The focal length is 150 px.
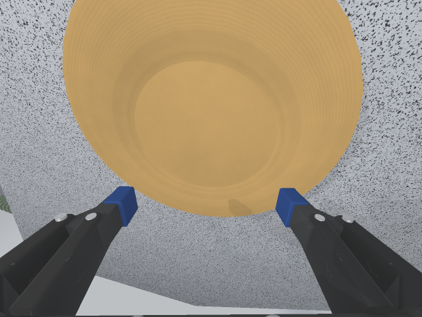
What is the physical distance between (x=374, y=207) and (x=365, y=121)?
4.97 inches

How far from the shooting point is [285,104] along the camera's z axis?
11.2 centimetres

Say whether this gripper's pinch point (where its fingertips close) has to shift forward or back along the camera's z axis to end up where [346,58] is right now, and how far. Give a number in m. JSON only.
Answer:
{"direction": "back", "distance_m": 0.026}

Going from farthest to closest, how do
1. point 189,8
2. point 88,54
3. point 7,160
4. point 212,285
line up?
1. point 212,285
2. point 7,160
3. point 88,54
4. point 189,8

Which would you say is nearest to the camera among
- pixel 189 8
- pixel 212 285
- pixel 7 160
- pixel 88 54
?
pixel 189 8

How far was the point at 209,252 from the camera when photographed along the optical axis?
0.347 metres

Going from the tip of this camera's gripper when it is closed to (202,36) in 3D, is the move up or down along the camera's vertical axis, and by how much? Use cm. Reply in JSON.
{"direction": "up", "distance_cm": 10.3}

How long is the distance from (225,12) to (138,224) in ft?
1.127

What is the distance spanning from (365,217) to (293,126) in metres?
0.176

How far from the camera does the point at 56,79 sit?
0.440 ft

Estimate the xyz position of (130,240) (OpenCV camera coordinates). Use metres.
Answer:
(-0.198, 0.203, 0.377)

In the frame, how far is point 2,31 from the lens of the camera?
0.379 ft

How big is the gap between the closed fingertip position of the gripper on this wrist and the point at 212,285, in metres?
0.630

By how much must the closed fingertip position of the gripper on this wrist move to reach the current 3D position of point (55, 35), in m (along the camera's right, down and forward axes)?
(-0.111, -0.119, 0.001)

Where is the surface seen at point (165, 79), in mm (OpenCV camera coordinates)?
(-35, -60, 117)

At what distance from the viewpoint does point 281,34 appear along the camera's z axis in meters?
0.084

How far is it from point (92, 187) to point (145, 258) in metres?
0.339

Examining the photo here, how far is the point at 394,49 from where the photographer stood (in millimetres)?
90

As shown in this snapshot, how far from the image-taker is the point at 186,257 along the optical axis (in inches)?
15.59

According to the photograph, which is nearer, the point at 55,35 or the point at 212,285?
the point at 55,35

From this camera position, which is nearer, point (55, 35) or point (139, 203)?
point (55, 35)

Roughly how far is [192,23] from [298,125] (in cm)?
9.9

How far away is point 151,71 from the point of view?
113mm

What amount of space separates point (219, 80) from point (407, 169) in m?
0.189

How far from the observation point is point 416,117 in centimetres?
11.2

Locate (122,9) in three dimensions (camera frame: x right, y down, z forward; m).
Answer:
(-0.051, -0.085, 0.087)

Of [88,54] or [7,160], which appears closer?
[88,54]
